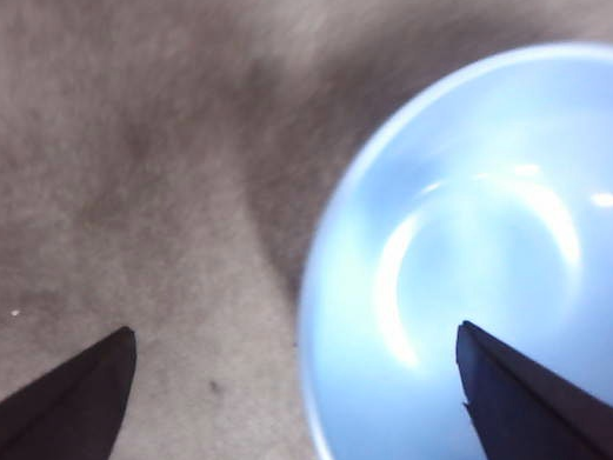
| the bowl at pixel (490, 270) range from camera | 17 centimetres. |
| farther object (pixel (494, 433) | pixel (497, 328)) | Pixel (497, 328). |
| pixel (572, 173) distance from viewpoint | 16 centimetres. |
| pixel (395, 199)/pixel (405, 151) closer to camera | Pixel (405, 151). |
| line length the bowl at pixel (490, 270) to pixel (542, 187) | 3 centimetres. |
| estimated 3D distance, pixel (572, 173) to pixel (395, 199) | 5 centimetres. |
